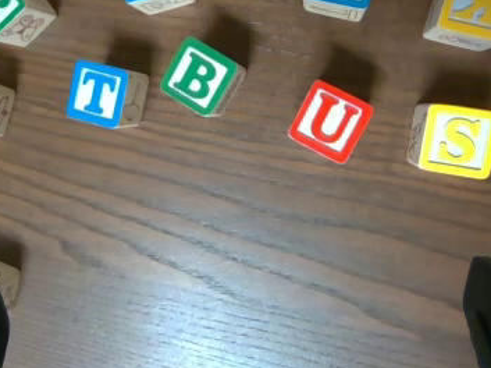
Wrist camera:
If the picture were mirrored horizontally, on which side of the green-topped cube seen at (202,78) would the yellow-topped end cube seen at (455,131) show up, left or right?
A: right B: left
-> B
Is a rightward sweep from the image centre the one that risks meeting the yellow-topped end cube seen at (455,131)?
A: yes B: no
-> A
